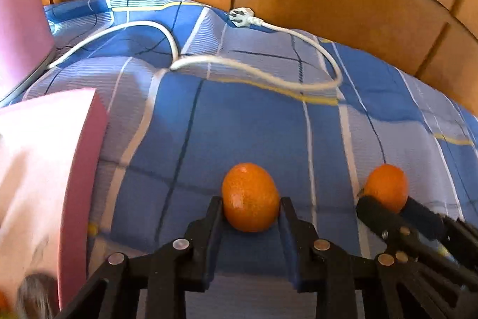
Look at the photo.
Input: Estimate the orange fruit at (250, 197)'s real width, not how big it looks in the image. (Unit: millimeters)
Output: Best guess: 30 millimetres.
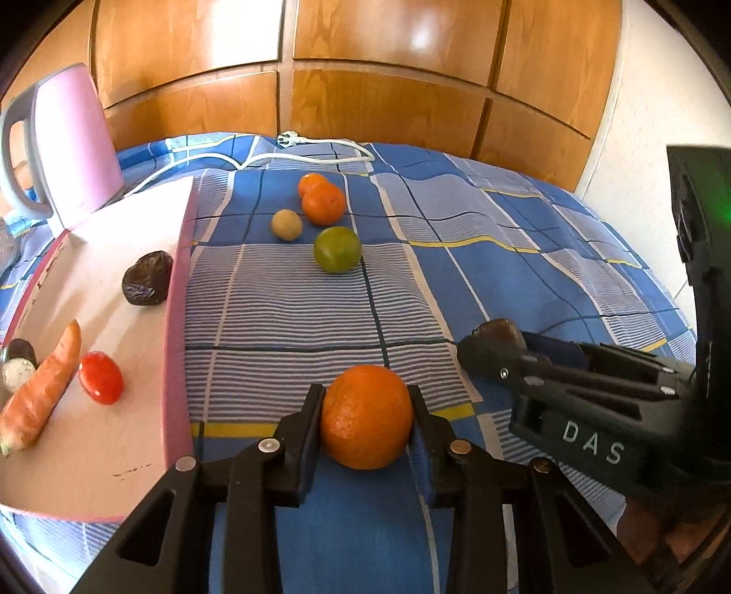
Input: Estimate the green fruit at (338, 248)'s real width, not how big it looks in the image. (Unit: millimeters)
Output: Best guess: 33 millimetres.
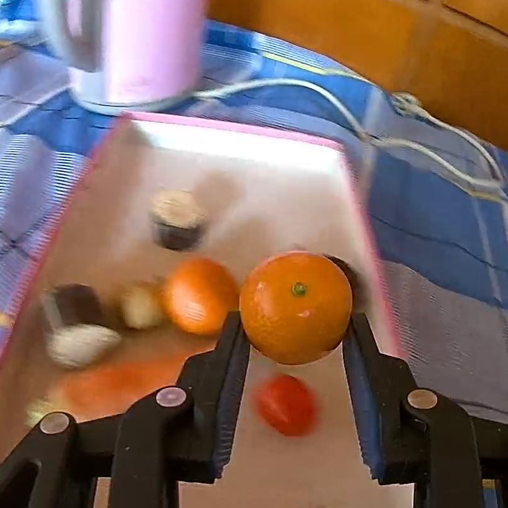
Input: Estimate the orange at (295, 300)'s real width, not how big it looks in the image. (Unit: millimeters)
Output: Best guess: 31 millimetres.
